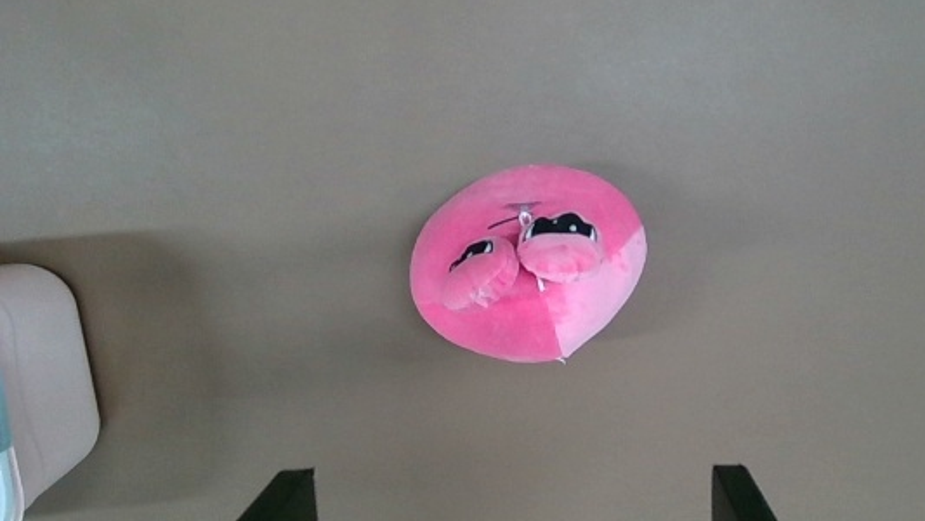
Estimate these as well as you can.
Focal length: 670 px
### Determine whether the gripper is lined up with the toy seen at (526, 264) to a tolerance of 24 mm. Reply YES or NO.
YES

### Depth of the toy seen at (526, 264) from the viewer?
~432 mm

